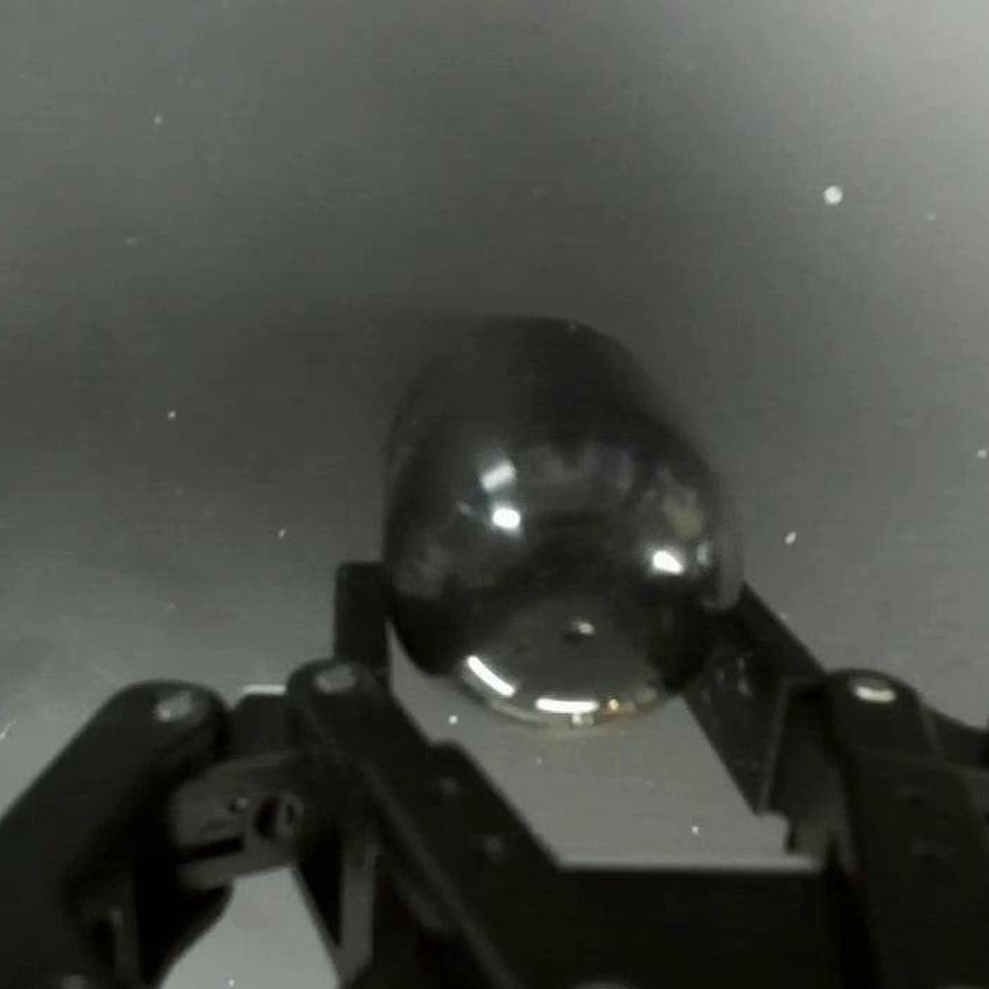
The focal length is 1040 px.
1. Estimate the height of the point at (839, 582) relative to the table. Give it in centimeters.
Its height is 0.0 centimetres.
